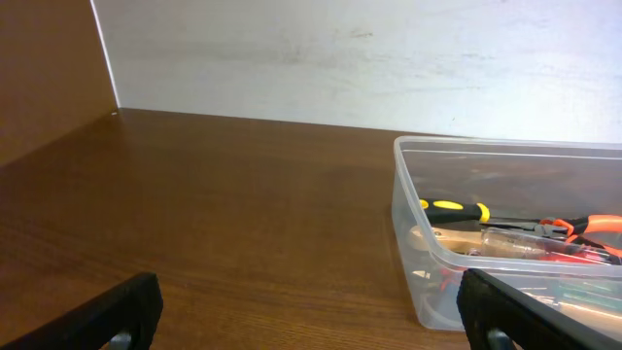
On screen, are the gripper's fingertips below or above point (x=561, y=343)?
above
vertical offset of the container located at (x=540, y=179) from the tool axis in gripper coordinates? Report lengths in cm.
down by 10.2 cm
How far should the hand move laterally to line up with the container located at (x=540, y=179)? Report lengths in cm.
right by 28.3 cm
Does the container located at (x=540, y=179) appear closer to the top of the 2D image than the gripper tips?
yes
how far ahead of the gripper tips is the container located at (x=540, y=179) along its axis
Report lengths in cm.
27.5 cm
